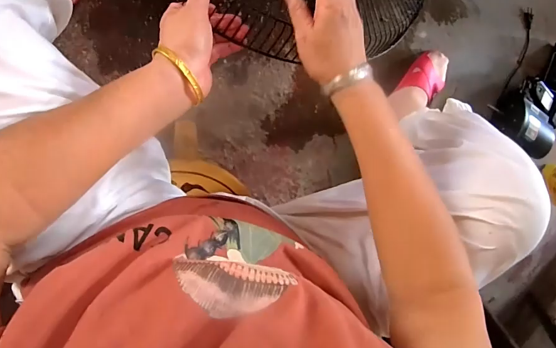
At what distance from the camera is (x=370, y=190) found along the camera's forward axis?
0.367 metres

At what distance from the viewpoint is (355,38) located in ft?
1.159

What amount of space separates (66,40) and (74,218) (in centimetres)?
46.8

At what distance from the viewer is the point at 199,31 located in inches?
12.60

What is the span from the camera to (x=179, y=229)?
0.303 metres

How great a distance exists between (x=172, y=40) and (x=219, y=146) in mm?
463

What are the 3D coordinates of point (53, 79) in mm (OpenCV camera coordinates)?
(-196, -85, 292)

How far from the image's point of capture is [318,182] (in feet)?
2.759

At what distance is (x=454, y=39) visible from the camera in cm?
79.7

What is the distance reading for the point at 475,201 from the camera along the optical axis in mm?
377

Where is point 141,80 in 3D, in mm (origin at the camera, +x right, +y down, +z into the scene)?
(-107, -75, 288)

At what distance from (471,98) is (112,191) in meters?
0.831

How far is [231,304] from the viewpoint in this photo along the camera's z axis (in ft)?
0.809

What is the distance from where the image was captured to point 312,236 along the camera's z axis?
45.5 cm

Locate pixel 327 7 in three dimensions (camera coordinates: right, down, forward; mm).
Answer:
(53, -155, 340)
